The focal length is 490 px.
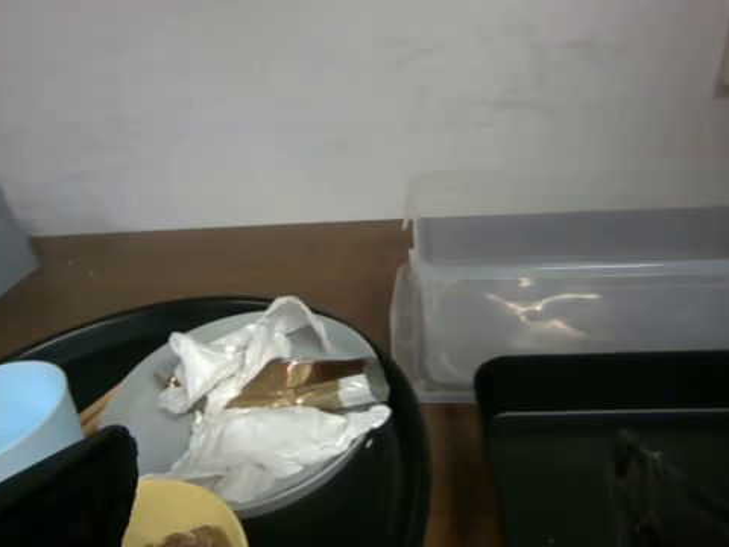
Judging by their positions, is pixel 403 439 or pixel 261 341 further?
pixel 261 341

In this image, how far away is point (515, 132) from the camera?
57.1cm

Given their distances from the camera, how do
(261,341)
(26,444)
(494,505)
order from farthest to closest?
(261,341) > (494,505) > (26,444)

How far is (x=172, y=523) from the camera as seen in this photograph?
223 mm

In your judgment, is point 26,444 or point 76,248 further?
point 76,248

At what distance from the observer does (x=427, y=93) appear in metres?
0.555

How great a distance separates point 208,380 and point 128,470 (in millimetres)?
254

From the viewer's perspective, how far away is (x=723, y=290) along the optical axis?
0.301 metres

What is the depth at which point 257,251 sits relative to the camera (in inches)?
22.68

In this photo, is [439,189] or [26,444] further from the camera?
[439,189]

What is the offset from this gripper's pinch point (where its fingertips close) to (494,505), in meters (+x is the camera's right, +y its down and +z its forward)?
(0.071, 0.092, 0.173)

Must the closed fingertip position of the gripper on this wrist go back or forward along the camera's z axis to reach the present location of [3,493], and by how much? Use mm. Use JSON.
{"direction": "back", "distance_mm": 29}

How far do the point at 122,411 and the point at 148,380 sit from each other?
0.032 m

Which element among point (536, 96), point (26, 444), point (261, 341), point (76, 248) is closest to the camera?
point (26, 444)

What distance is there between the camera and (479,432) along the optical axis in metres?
0.314

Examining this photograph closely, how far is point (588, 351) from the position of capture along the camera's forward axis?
336 mm

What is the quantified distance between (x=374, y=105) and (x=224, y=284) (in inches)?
10.36

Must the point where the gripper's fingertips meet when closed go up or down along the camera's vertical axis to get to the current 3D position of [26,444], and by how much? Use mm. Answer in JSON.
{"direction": "down", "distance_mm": 43}

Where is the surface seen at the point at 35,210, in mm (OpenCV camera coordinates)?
(-440, -84, 657)

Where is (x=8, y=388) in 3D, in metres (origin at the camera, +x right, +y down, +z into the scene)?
(-0.195, 0.063, 0.269)

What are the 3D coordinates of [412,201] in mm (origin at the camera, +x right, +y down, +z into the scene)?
(41, -61, 419)

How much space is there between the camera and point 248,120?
0.583 m

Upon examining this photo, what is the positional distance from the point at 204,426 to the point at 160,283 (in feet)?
0.799

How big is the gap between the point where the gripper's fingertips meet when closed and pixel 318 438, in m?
0.219

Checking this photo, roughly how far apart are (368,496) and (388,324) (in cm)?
17.1

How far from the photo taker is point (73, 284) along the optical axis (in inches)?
21.36

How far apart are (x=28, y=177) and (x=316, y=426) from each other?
22.35 inches
